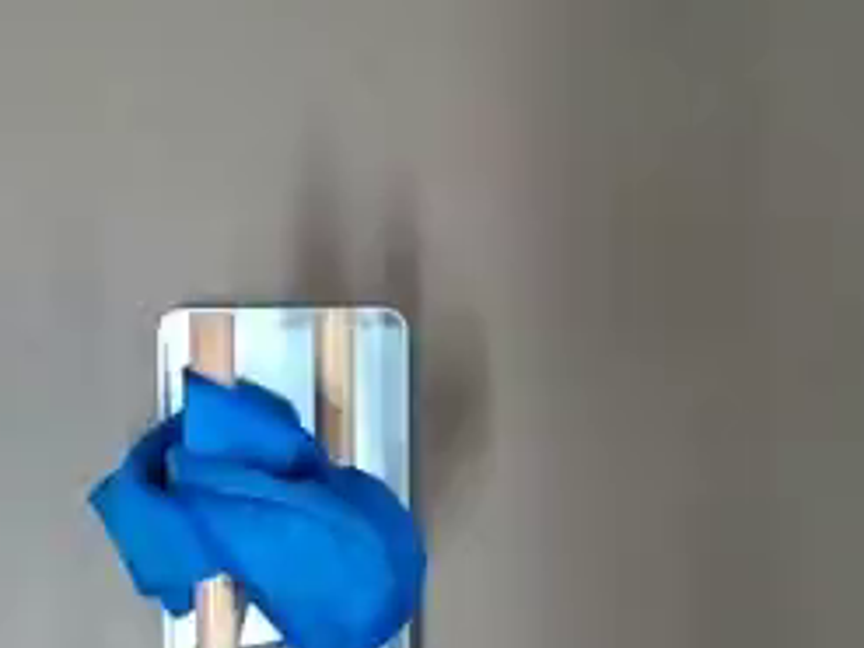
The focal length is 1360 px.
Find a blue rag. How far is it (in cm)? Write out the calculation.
Position in the image: (260, 523)
Endpoints: (137, 443), (399, 630)
Span in pixels = sqrt((399 - 137)**2 + (630 - 443)**2) = 322 px
Real span ~ 11.0 cm
Depth = focal length * real span / span in pixels = 1360 * 11.0 / 322 = 46.5 cm
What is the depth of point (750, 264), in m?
0.595
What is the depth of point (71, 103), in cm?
58.1
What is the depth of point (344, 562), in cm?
45.4
